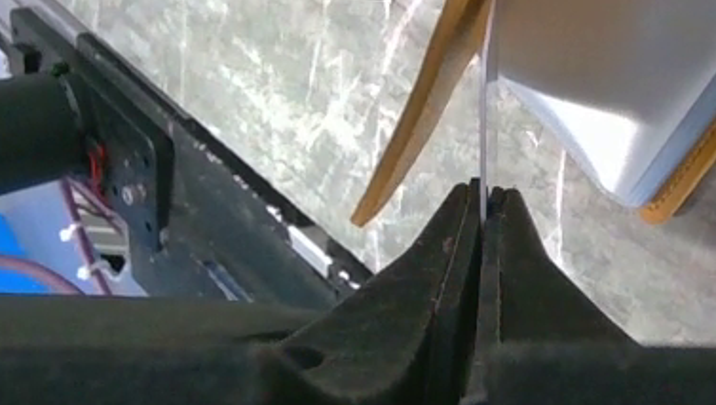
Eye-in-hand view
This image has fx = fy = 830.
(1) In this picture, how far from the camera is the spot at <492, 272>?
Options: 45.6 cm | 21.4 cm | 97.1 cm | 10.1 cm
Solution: 10.1 cm
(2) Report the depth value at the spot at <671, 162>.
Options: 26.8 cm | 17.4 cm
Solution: 17.4 cm
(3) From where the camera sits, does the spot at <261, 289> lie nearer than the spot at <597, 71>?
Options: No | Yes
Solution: No
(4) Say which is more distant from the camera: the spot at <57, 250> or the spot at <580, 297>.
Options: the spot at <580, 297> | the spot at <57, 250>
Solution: the spot at <57, 250>
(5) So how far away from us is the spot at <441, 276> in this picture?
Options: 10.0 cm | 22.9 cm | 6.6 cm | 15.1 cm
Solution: 10.0 cm
